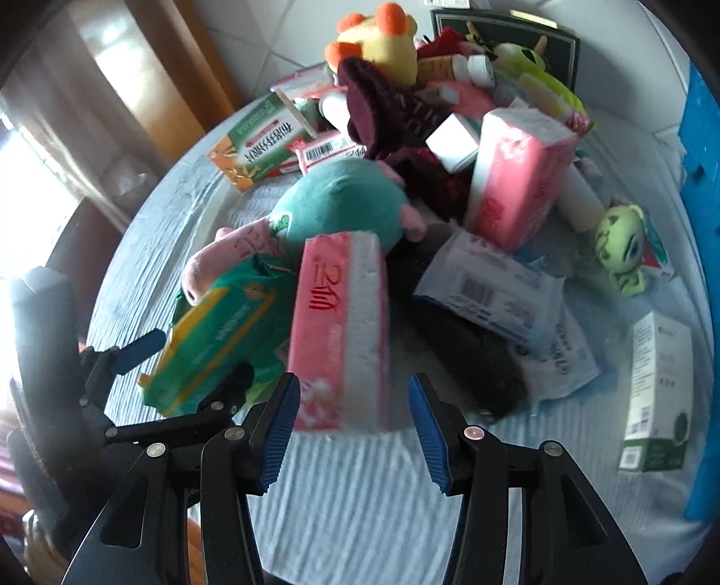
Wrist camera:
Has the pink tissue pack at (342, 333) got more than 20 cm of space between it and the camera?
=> Nope.
